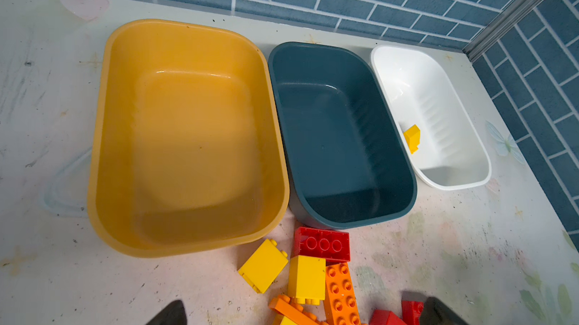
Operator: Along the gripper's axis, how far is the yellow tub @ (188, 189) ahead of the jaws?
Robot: 17 cm
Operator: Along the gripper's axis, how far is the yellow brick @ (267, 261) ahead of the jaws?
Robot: 12 cm
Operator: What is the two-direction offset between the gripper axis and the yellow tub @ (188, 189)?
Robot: left 13 cm and down 5 cm
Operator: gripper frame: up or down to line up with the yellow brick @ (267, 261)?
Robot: down
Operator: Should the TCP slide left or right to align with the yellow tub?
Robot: left
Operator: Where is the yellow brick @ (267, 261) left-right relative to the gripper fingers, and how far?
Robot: left 3 cm
